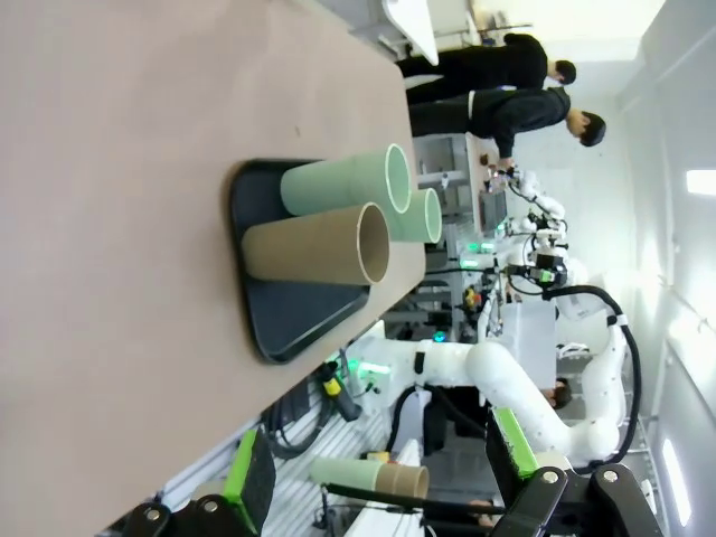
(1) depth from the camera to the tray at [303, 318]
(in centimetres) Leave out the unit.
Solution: 58.4
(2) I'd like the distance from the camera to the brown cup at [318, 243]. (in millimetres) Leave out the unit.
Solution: 408
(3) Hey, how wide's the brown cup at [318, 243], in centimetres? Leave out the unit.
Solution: 7.2
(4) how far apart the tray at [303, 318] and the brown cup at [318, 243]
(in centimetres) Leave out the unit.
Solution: 20.3
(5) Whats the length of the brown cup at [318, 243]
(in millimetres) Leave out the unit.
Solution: 166
